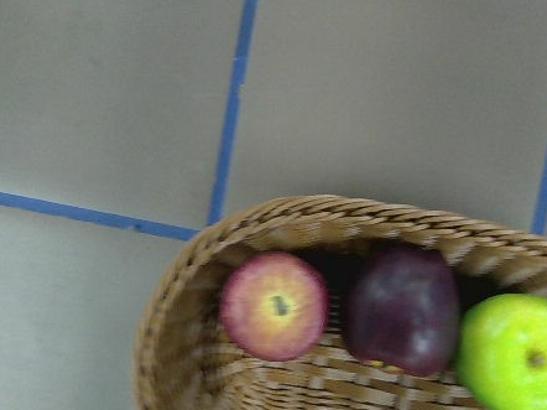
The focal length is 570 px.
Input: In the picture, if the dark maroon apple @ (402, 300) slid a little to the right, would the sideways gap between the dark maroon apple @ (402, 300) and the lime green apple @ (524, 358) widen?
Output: No
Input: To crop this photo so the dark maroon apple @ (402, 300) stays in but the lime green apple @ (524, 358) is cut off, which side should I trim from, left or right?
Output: Right
